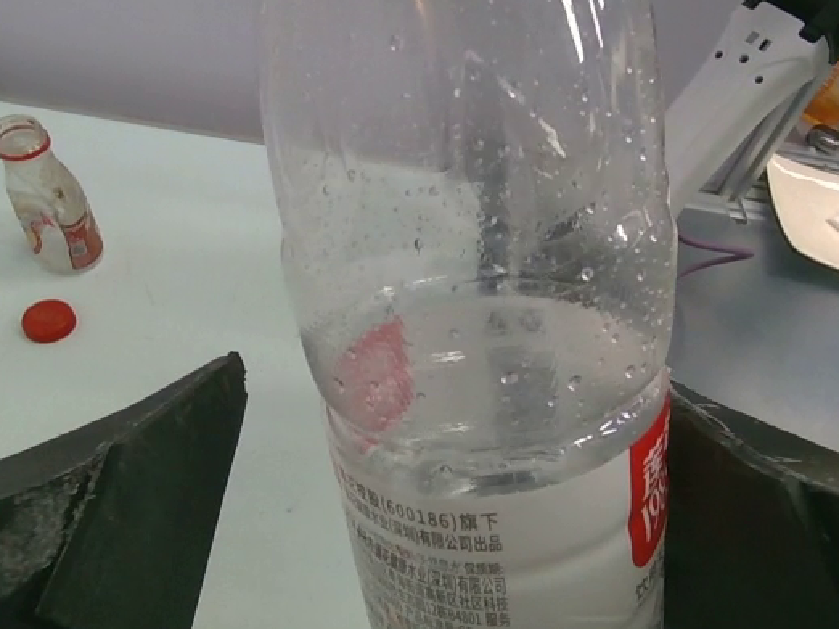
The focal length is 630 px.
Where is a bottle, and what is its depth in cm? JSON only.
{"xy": [49, 200], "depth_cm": 52.1}
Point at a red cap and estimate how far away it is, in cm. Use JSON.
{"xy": [49, 320], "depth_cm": 53.3}
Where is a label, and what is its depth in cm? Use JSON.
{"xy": [539, 583], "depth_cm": 8.7}
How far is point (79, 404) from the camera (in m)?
0.498
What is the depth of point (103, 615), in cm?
8.7
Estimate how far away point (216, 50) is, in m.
0.740
